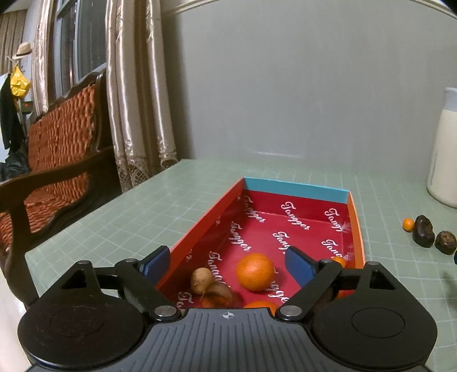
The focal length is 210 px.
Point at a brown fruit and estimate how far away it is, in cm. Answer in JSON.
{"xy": [201, 280], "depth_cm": 19.1}
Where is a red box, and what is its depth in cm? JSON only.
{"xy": [200, 226], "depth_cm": 22.6}
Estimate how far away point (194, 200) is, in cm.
39.6
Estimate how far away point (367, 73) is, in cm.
37.3
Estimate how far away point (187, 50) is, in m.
0.558
